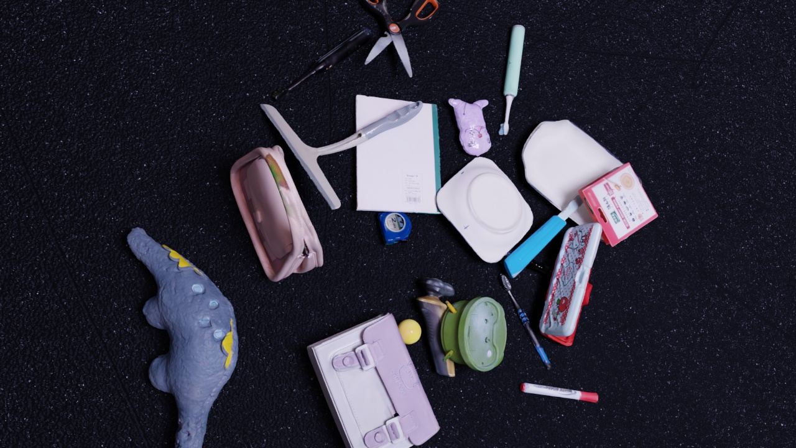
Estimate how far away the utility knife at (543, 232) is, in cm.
101.0
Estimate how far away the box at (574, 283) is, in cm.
97.8
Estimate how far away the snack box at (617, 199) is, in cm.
102.5
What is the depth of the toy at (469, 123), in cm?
103.0
